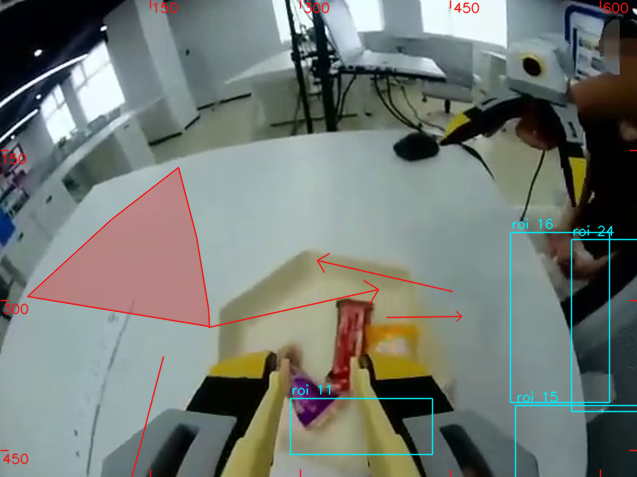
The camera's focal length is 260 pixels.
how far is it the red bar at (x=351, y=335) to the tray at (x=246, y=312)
roughly 11.1 centimetres
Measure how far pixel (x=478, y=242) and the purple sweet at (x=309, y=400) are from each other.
roughly 27.2 centimetres
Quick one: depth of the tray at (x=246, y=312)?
roughly 25.6 centimetres
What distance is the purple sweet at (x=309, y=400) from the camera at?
roughly 18.1 centimetres
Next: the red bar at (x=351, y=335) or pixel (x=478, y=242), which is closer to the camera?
the red bar at (x=351, y=335)
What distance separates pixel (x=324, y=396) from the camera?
roughly 18.5 centimetres
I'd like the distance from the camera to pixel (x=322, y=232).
roughly 34.5 centimetres
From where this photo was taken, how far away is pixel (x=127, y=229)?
roughly 43.8 centimetres
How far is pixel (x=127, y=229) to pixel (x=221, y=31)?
roughly 443.3 centimetres
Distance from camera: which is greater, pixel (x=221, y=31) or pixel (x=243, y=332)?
pixel (x=221, y=31)
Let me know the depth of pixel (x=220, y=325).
roughly 22.9 centimetres
